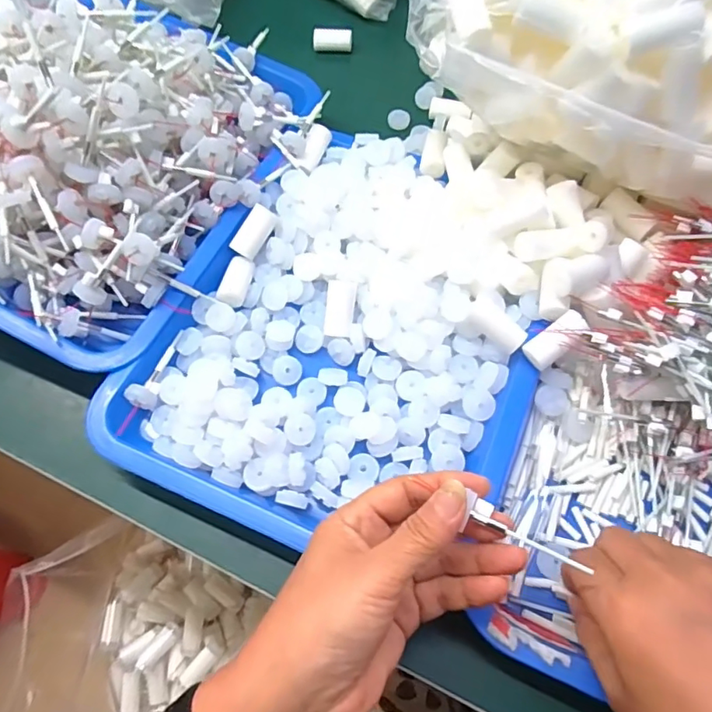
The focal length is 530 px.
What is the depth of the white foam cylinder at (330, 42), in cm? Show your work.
Opposite edges: (312, 40), (352, 41)
Actual size ~ 4.3 cm
Size in the image = sqrt((352 - 312)**2 + (41 - 40)**2) = 40 px
Distance = focal length * actual size / size in the image = 530 * 4.3 / 40 = 57.0 cm
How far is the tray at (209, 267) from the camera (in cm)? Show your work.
Opposite edges: (158, 317), (500, 496)
Actual size ~ 27.4 cm
Size in the image = sqrt((500 - 158)**2 + (496 - 317)**2) = 386 px
Distance = focal length * actual size / size in the image = 530 * 27.4 / 386 = 37.6 cm
